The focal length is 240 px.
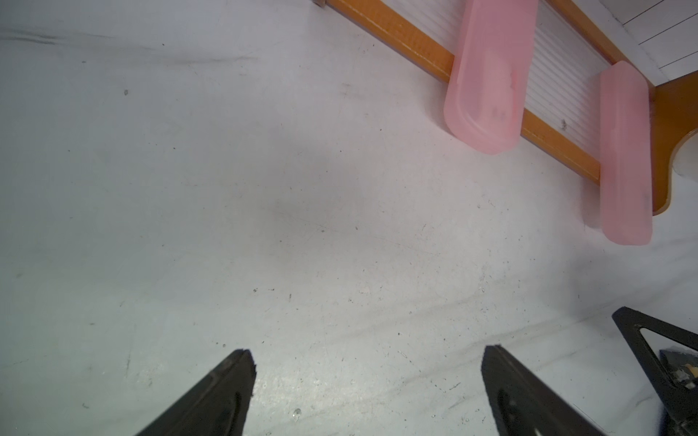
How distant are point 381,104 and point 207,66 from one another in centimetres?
12.9

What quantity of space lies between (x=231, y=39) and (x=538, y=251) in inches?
13.66

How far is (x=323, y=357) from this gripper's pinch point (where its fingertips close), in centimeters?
10.1

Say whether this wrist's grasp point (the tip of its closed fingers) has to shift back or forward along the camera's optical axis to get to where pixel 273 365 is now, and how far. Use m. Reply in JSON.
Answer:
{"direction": "forward", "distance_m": 0.073}

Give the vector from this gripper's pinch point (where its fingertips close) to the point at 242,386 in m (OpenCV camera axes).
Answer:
(-0.039, 0.002, -0.014)

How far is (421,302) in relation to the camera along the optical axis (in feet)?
0.708

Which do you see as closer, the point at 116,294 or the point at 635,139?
the point at 116,294

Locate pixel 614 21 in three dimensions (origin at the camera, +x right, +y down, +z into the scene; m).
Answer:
(0.400, -0.291, 0.383)

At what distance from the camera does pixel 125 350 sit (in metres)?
0.138

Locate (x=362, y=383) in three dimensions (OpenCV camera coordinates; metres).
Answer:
(0.003, 0.121, 0.191)

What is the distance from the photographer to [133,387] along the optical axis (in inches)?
5.45

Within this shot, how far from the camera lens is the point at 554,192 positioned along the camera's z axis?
0.966 feet

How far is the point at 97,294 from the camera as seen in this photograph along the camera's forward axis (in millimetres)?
135

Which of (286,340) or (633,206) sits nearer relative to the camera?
(286,340)

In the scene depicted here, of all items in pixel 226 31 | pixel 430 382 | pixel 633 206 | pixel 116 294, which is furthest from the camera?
pixel 633 206

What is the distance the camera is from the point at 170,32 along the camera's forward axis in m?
0.155

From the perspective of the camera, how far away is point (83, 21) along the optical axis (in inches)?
5.51

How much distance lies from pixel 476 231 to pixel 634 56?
0.456m

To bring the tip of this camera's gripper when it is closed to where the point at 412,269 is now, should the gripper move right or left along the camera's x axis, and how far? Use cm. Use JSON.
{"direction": "right", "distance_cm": 4.7}

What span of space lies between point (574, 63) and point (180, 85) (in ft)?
1.417

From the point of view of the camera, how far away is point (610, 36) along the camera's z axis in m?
0.373

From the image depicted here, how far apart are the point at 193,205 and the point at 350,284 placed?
0.119 m

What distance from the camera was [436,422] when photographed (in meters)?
0.216

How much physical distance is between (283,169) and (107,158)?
0.096m

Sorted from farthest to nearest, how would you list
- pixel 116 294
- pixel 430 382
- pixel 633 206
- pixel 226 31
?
pixel 633 206 → pixel 430 382 → pixel 226 31 → pixel 116 294

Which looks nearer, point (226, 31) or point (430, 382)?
point (226, 31)

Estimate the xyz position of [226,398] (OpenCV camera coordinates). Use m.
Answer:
(-0.039, 0.049, 0.071)
